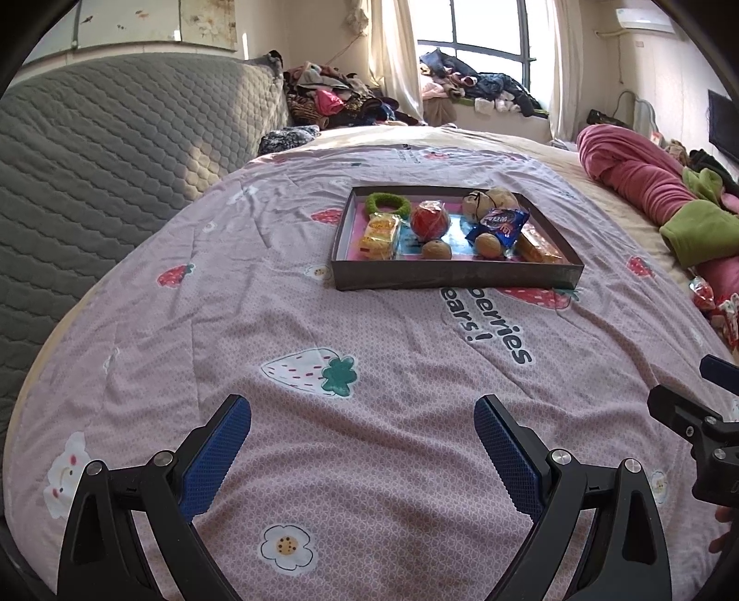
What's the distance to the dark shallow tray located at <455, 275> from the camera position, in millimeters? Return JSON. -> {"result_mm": 288}
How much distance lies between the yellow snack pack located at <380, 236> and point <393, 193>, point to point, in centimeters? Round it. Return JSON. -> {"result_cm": 17}
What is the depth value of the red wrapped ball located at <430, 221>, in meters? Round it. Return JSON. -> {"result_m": 0.32}
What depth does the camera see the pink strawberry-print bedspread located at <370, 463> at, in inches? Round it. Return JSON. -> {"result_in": 6}
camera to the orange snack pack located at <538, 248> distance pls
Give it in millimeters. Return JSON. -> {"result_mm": 292}
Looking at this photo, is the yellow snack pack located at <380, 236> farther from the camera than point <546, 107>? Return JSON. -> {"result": false}
